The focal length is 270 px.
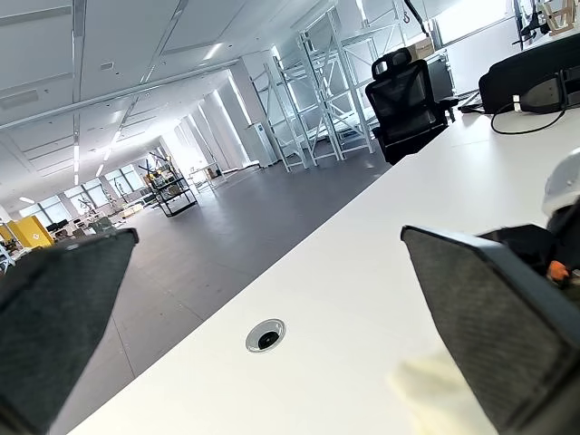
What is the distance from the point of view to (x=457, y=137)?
100.9 centimetres

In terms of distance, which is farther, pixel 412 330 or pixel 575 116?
pixel 575 116

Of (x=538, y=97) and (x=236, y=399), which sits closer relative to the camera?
(x=236, y=399)

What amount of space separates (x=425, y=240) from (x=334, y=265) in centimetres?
45.7

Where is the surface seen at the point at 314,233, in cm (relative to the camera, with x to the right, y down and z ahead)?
(7.2, 1.2, 72.5)

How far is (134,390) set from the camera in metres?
0.424

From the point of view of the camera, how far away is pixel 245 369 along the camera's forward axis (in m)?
0.369

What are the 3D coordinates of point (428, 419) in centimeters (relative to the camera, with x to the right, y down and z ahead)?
(11.5, 15.6, 22.4)

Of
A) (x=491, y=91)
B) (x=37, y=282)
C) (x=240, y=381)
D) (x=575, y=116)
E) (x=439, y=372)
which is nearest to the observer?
(x=37, y=282)

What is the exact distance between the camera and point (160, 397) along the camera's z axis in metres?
0.387

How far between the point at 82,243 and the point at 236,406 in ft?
1.055

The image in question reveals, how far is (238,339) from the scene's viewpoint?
1.431ft

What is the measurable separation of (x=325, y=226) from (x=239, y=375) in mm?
462

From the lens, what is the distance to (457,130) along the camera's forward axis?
1111 millimetres

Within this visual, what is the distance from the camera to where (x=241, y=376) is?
1.178 feet

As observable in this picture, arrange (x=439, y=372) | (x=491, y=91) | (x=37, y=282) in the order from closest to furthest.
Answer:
(x=37, y=282), (x=439, y=372), (x=491, y=91)

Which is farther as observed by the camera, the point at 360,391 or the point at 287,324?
the point at 287,324

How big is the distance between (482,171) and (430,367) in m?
0.553

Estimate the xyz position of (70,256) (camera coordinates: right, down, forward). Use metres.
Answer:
(-0.050, 0.006, 0.063)

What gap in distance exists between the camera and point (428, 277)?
0.078m

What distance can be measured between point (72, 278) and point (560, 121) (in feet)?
3.390

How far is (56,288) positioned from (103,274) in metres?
0.017

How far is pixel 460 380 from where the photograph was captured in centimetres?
24.2
